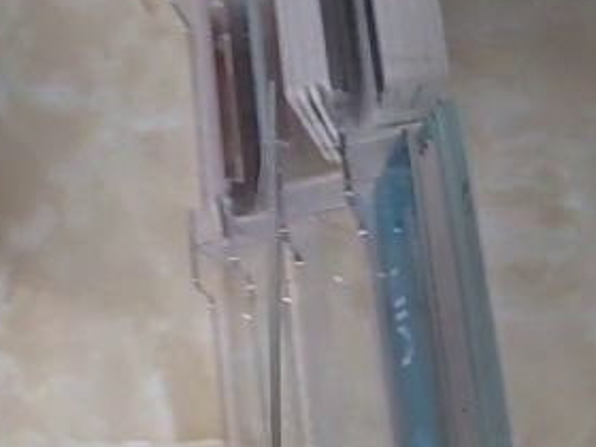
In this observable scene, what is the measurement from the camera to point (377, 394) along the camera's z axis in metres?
0.267

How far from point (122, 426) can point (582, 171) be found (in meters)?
0.180

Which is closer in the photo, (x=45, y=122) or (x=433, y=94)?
(x=433, y=94)

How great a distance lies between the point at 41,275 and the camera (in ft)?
1.069

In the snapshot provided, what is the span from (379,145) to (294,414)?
0.438 feet

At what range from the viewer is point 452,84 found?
275 millimetres

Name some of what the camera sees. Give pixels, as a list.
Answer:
- clear rack (465,403)

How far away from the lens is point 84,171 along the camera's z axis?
0.327 meters

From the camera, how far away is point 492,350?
154 mm

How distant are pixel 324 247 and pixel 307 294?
1.7cm

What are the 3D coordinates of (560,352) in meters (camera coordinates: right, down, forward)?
(0.077, 0.038, 0.249)

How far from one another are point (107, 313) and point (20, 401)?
1.99 inches

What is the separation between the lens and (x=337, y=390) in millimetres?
273

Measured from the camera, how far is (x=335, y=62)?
169 millimetres

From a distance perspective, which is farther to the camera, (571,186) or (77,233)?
(77,233)

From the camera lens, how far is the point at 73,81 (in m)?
0.337

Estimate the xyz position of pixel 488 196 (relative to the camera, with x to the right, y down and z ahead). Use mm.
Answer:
(60, -8, 265)
